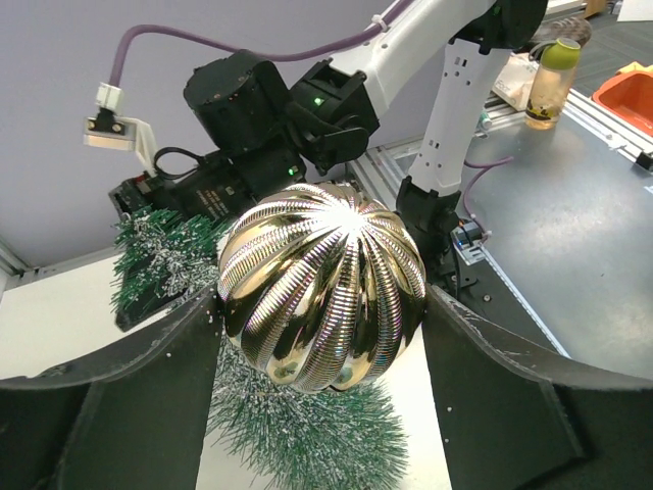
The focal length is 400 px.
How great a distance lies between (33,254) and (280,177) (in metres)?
0.767

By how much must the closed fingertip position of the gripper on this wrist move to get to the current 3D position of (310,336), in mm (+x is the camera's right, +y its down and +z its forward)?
(-4, 11, -21)

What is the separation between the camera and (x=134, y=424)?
0.075 meters

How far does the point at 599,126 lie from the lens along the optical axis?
86.2cm

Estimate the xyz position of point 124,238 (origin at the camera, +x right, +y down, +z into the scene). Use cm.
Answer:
(-10.9, -0.5, 21.1)

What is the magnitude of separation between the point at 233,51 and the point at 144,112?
0.642 ft

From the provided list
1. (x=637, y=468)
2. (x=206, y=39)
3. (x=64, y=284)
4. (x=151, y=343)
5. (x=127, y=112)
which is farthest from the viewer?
(x=64, y=284)

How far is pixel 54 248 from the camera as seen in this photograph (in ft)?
2.778

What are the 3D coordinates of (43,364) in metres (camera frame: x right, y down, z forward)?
(-0.466, 0.190, 0.641)

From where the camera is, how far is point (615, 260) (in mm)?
631

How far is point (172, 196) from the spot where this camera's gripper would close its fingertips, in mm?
225

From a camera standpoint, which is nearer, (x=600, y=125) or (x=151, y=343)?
(x=151, y=343)

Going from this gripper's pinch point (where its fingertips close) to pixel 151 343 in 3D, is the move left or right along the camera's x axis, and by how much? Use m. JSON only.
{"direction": "left", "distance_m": 0.039}

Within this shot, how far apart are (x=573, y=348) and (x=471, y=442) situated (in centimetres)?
54.7

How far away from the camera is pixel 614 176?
0.757 meters

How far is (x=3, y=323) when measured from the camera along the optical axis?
0.712 metres

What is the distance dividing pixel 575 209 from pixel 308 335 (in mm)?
743

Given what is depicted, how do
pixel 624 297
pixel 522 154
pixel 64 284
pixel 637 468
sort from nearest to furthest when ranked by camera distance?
pixel 637 468, pixel 624 297, pixel 64 284, pixel 522 154

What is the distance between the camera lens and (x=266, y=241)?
130 millimetres

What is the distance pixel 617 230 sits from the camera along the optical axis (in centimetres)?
67.1

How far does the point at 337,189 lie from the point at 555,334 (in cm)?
54.1

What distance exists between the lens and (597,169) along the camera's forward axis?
2.537 ft

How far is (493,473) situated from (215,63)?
1.054 ft

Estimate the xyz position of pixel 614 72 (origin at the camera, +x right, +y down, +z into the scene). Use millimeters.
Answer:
(1811, -1113, 2511)

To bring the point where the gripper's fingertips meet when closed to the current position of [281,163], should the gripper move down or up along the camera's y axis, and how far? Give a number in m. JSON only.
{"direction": "up", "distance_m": 0.091}

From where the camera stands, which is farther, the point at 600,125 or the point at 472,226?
the point at 600,125
